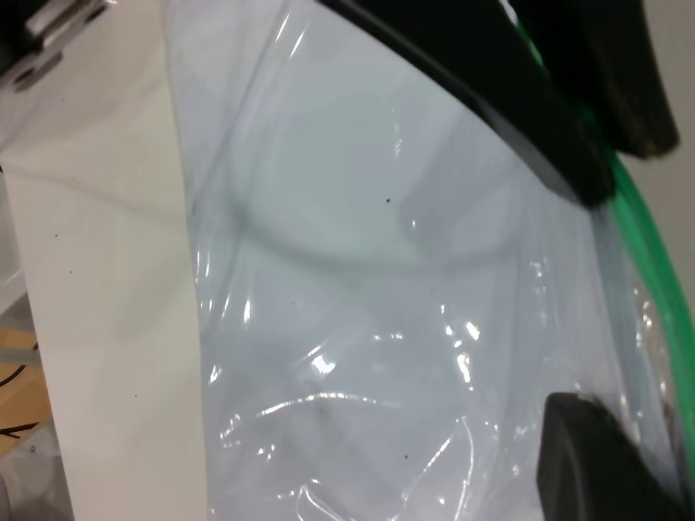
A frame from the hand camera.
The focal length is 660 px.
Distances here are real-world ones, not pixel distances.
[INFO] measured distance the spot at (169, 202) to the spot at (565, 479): 0.253 meters
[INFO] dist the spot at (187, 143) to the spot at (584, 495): 0.268 meters
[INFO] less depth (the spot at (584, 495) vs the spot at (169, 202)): the spot at (584, 495)
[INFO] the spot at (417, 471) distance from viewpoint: 0.194 meters
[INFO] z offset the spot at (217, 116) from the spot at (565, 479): 0.206 meters
